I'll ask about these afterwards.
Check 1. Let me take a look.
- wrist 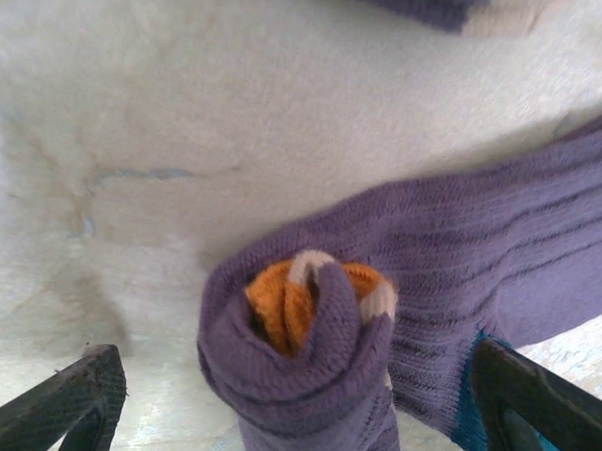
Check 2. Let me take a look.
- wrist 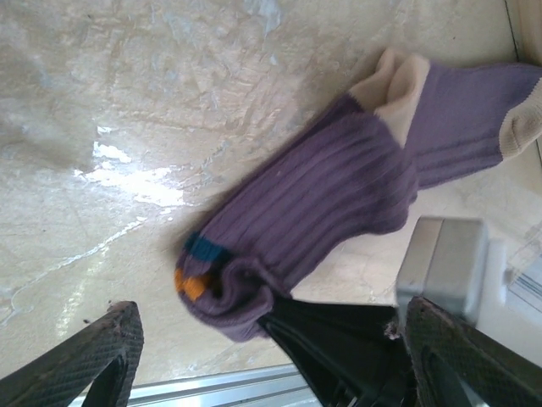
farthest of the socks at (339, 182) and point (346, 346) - The socks at (339, 182).
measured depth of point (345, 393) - 5.8 inches.
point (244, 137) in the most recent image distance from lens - 5.7 inches.
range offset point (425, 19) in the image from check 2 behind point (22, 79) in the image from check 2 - 2.6 inches.
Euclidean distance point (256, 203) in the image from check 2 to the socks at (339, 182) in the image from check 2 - 1.9 inches.
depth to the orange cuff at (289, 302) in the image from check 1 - 3.2 inches.
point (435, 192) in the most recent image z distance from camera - 10.5 inches.
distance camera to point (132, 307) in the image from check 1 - 3.7 inches.
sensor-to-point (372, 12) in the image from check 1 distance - 3.0 inches.
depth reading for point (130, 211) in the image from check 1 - 3.3 inches.
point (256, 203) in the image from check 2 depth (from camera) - 6.3 inches.
